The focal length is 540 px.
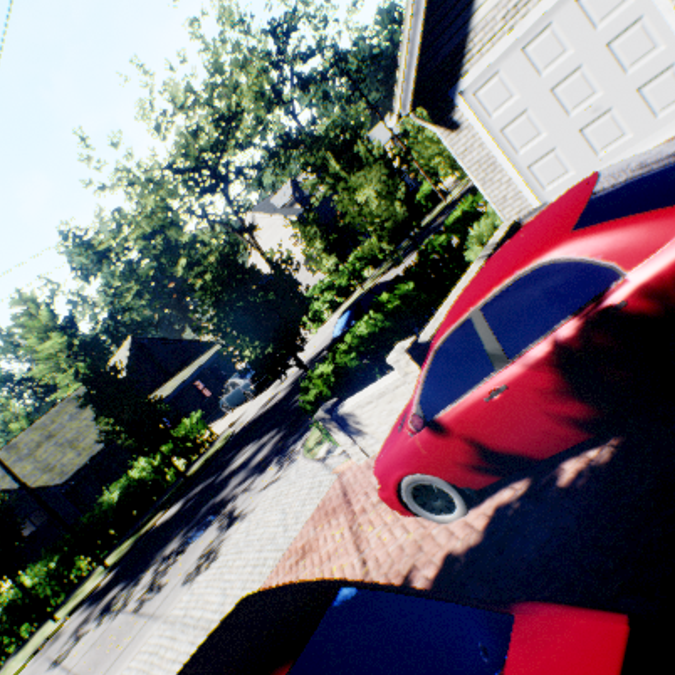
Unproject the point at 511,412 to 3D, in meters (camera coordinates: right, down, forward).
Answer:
(1.40, 0.62, 4.46)

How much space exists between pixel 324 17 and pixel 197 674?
147 feet

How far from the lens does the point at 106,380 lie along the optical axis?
2187 centimetres

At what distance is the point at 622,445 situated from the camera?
13.9 ft

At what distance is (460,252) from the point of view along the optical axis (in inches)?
642

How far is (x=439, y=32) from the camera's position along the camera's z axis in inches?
433

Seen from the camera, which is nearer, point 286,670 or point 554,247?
point 286,670

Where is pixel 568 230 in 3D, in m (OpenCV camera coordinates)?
(1.58, -0.72, 3.90)

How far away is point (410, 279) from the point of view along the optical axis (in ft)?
48.1

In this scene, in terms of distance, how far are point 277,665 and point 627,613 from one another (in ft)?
4.36

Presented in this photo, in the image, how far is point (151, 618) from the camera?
11725 mm

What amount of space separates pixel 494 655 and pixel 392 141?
222ft

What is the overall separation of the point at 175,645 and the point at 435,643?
9.58 metres

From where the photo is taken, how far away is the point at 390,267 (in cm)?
3485

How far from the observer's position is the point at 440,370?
4.85 meters

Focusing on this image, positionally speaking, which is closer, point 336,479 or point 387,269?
point 336,479

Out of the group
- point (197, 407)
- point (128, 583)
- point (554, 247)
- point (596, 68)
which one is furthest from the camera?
point (197, 407)

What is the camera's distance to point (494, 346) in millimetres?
4407

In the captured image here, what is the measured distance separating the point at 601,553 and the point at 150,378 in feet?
119

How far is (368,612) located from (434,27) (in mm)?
11424

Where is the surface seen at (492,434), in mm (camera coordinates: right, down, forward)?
(1314, 842, 4670)

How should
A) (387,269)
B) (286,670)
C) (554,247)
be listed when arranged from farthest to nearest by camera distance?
(387,269), (554,247), (286,670)

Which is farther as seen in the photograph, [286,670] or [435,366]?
[435,366]
